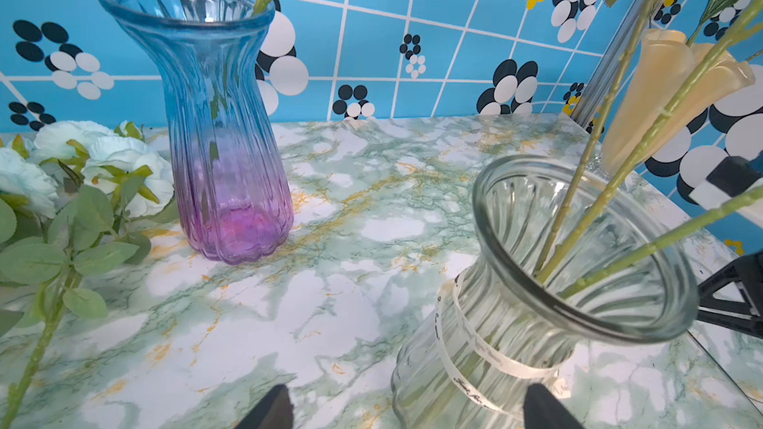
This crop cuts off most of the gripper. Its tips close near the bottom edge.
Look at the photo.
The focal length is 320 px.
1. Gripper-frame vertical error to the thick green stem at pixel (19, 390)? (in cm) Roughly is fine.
The gripper should go 10 centimeters down.
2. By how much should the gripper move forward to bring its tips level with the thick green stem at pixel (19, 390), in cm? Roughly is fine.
8 centimeters from the fingertips.
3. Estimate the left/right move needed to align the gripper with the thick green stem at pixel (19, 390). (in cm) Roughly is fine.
25 centimeters left, approximately.
